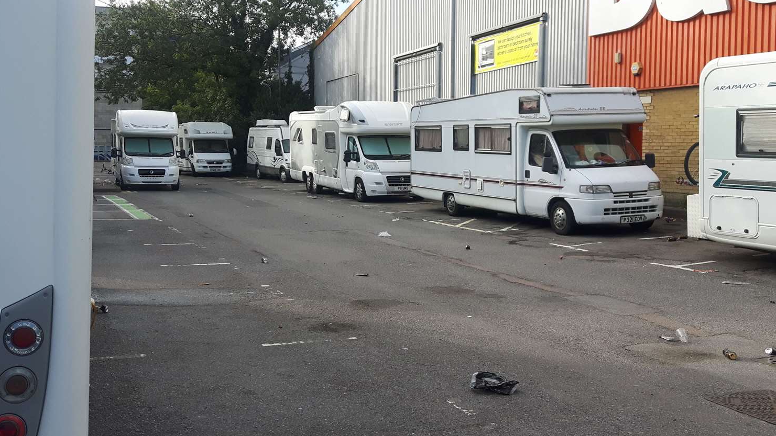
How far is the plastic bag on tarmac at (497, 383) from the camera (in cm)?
593.0
